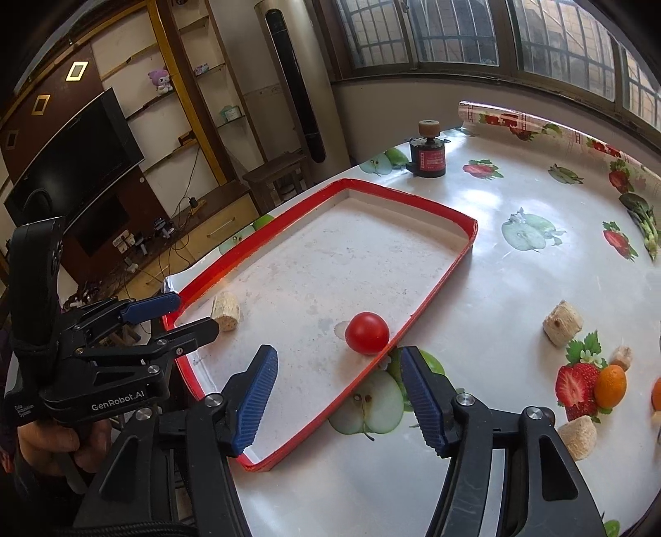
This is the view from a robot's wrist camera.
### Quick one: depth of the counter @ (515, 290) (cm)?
Maybe 20 cm.

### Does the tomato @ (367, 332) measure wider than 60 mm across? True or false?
False.

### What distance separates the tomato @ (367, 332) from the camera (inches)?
7 in or so.

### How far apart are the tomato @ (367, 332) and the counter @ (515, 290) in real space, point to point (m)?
Around 0.15 m, point to point.

